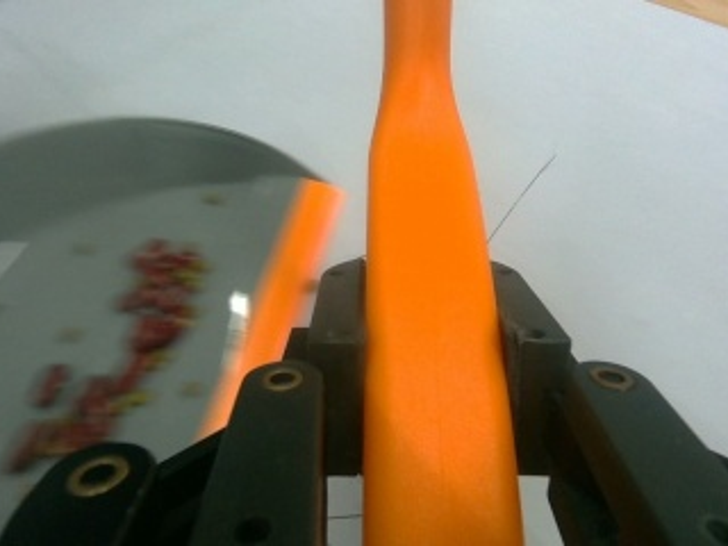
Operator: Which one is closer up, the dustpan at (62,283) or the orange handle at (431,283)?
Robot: orange handle
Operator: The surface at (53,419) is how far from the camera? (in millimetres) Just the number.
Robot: 172
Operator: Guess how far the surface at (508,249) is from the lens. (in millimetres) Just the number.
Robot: 201
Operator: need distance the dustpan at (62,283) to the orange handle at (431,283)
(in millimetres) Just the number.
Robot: 180
